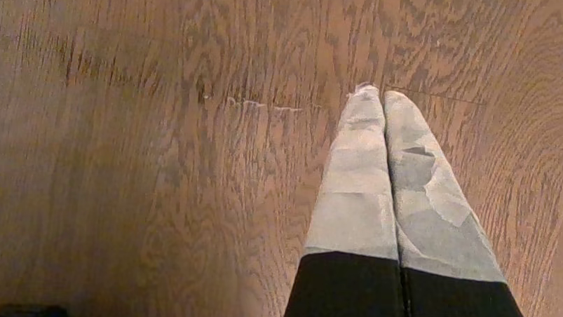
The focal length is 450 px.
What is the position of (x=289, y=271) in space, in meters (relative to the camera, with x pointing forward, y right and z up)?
(0.604, 0.013, -0.146)

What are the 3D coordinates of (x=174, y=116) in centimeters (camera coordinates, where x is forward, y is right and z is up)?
(59.1, -13.2, 5.5)

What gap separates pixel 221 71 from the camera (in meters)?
0.58

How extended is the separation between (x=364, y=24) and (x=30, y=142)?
1.475 ft

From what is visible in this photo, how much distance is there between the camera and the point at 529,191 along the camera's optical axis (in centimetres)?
56.2

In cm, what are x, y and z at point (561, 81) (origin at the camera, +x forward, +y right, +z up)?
(53.9, 36.4, 9.9)

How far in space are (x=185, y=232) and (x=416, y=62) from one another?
368mm

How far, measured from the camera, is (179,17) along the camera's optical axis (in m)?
0.57

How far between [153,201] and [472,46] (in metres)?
0.46

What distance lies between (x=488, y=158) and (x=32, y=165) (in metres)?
0.58

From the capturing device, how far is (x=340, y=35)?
0.56 meters

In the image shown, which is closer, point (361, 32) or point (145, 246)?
point (361, 32)

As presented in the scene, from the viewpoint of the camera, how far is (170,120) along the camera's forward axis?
0.59 m

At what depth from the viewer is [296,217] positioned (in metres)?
0.59

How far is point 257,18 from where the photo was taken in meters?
0.57

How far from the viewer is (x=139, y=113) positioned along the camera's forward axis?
1.952 ft

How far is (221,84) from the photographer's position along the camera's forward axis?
58.1 cm

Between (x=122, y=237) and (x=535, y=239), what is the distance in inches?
21.30

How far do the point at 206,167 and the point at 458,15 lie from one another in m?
0.38

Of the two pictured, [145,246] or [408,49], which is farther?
[145,246]
